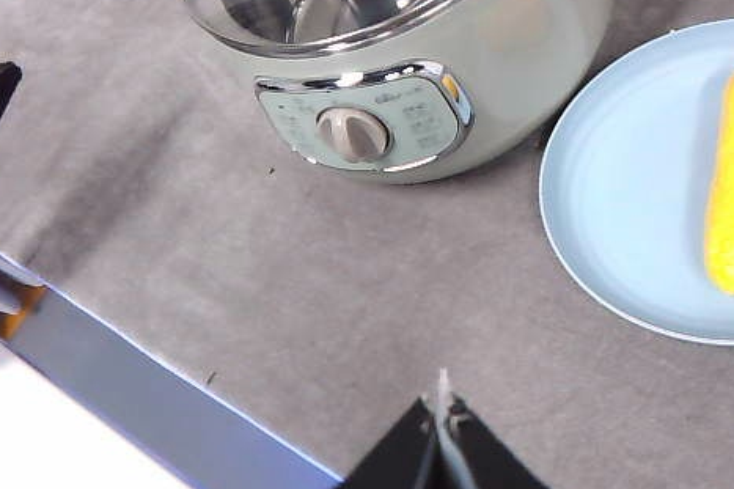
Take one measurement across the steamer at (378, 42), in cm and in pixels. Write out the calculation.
True size ≈ 21.6 cm
Edges: (217, 42), (599, 42)
Size in pixels = 599 − 217 = 382 px
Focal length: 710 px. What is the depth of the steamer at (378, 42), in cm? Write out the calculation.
Depth = focal length × true size ÷ size in pixels = 710 × 21.6 ÷ 382 = 40.1 cm
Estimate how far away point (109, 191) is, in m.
0.554
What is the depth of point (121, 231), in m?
0.528
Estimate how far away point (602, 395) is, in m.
0.361
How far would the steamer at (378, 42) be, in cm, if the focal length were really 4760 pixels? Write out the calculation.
Depth = focal length × true size ÷ size in pixels = 4760 × 21.6 ÷ 382 = 269.2 cm
